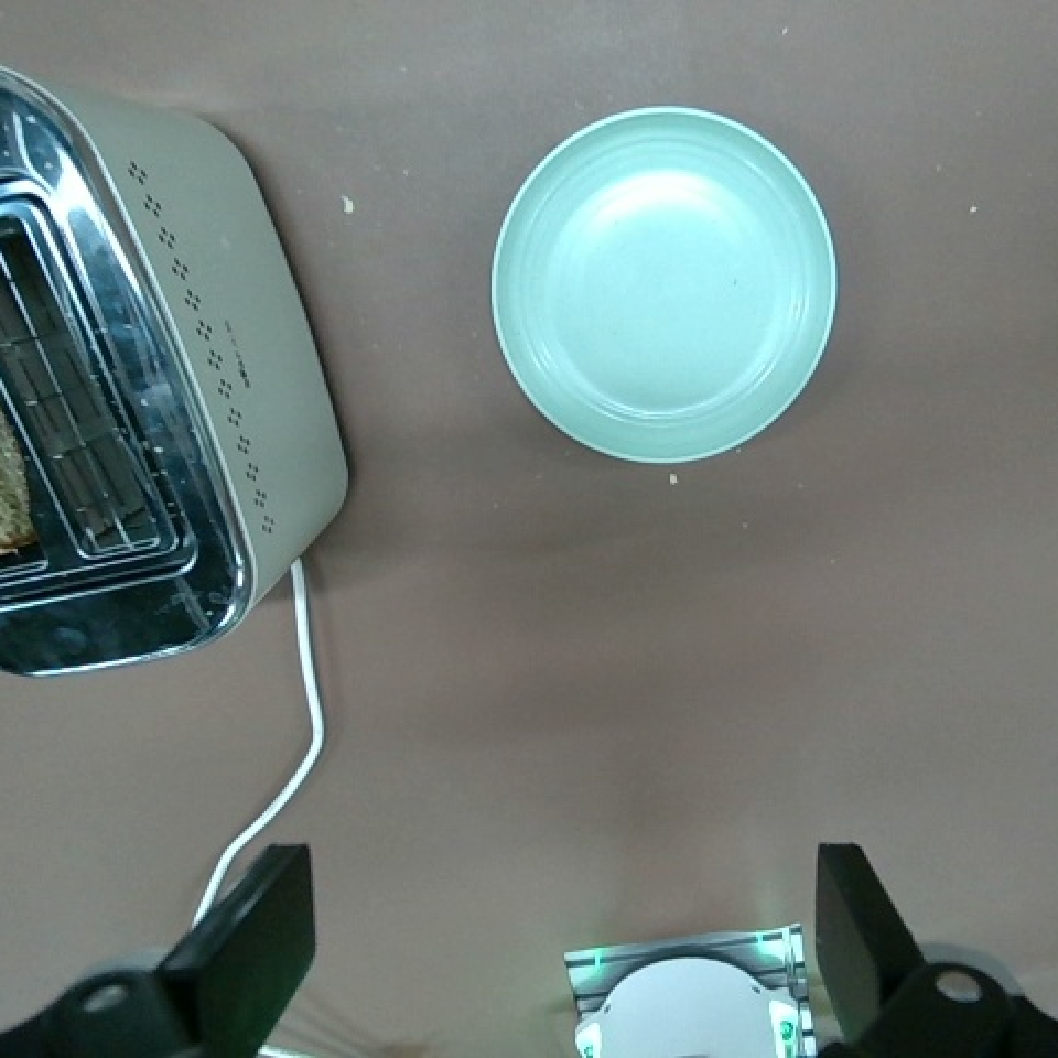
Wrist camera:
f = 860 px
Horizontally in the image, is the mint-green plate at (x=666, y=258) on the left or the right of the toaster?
right

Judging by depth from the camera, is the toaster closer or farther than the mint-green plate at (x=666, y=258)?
closer

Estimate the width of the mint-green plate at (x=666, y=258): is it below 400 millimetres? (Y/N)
Y

